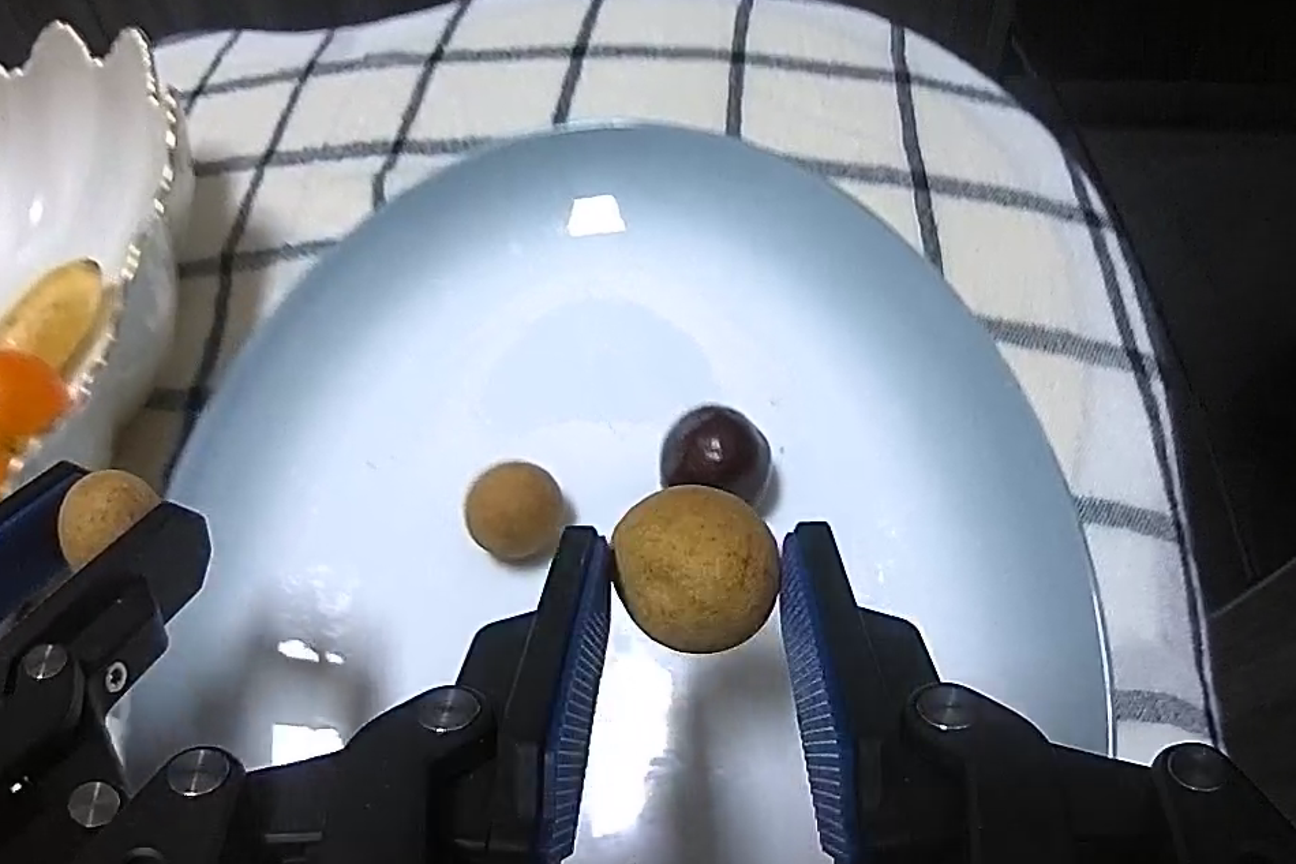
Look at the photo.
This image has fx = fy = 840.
Width-wise, the small brown longan located at column 516, row 508 comes in at 2.4 cm.
